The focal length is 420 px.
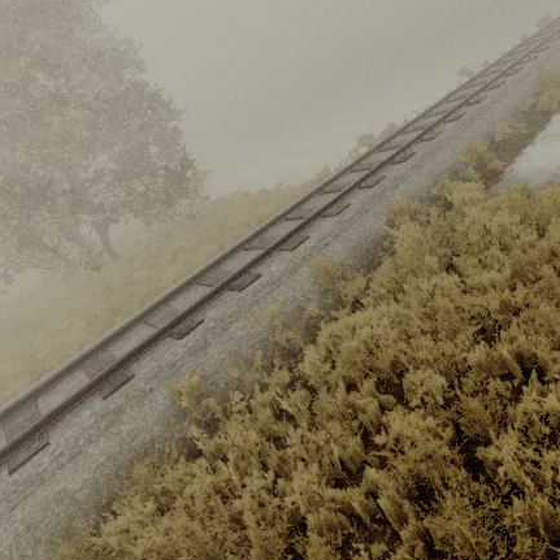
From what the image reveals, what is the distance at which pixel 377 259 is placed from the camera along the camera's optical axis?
7347mm

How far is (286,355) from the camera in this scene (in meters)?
6.33

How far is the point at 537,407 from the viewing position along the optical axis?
351 cm

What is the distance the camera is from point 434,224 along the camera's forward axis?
6.88m

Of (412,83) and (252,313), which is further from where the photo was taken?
(412,83)

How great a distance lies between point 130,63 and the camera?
1376 centimetres

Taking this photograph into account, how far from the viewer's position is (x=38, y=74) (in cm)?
1079

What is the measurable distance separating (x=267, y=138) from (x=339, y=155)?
30672 mm

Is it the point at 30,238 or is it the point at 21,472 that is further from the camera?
the point at 30,238

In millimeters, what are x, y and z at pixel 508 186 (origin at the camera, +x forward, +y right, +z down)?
(7386, 4313, -1769)

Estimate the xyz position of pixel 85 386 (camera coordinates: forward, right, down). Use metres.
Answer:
(7.03, -3.05, 1.65)

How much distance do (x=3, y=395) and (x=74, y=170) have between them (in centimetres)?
935

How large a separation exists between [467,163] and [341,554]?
822 centimetres

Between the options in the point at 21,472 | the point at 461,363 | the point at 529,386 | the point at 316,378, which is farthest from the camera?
the point at 21,472

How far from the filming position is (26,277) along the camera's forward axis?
27.3 m

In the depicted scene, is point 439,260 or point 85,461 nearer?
point 85,461

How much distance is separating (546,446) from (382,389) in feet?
5.94

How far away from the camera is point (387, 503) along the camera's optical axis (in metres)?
3.57

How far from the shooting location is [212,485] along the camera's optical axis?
474 cm

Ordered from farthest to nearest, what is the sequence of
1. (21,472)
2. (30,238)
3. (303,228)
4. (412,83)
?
(412,83) > (30,238) > (303,228) > (21,472)

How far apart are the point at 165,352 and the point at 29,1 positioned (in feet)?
36.7

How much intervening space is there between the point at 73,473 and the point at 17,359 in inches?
306
